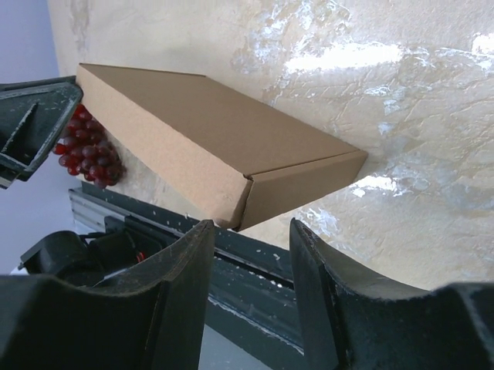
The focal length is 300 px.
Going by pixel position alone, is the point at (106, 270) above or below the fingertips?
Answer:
Below
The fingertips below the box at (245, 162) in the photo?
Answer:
Yes
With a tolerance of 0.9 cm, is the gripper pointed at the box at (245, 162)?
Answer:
No
